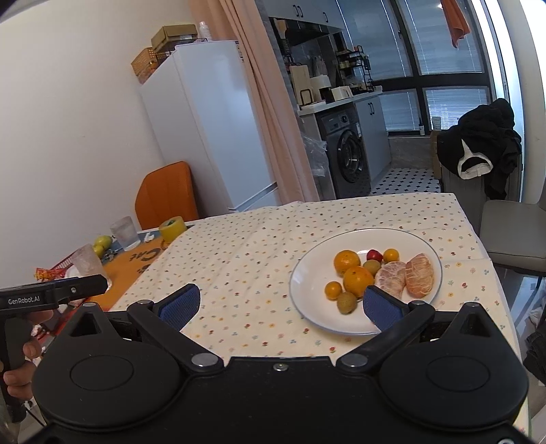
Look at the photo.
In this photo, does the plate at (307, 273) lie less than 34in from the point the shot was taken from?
Yes
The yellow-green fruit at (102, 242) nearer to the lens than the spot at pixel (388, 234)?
No
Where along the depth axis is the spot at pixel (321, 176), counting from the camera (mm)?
About 1695mm
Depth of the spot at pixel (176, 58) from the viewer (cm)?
About 91.0cm
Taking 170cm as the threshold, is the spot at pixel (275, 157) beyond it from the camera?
No
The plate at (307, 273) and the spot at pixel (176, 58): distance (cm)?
About 112.3cm
